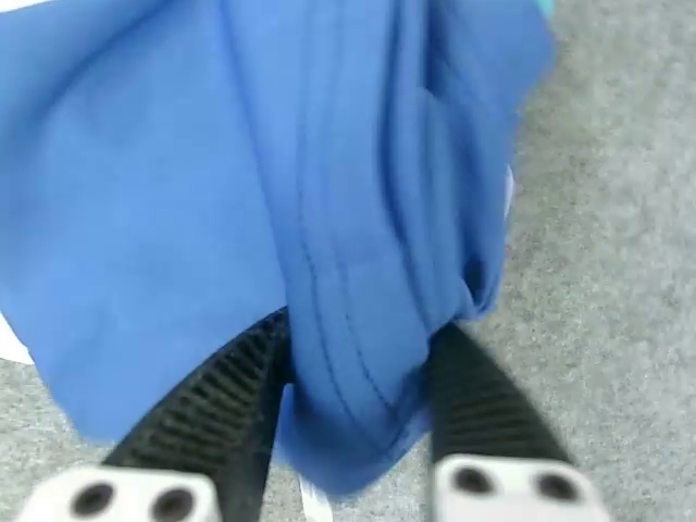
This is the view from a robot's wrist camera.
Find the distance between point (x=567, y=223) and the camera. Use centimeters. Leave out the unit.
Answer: 22.1
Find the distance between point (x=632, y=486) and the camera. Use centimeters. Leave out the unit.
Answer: 27.4
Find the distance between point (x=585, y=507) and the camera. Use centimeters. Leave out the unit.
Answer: 7.4
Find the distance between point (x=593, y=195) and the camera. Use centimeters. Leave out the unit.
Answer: 21.7
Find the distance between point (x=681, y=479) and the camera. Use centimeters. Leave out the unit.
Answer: 27.6
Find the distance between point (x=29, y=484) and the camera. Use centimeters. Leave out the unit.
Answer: 23.9
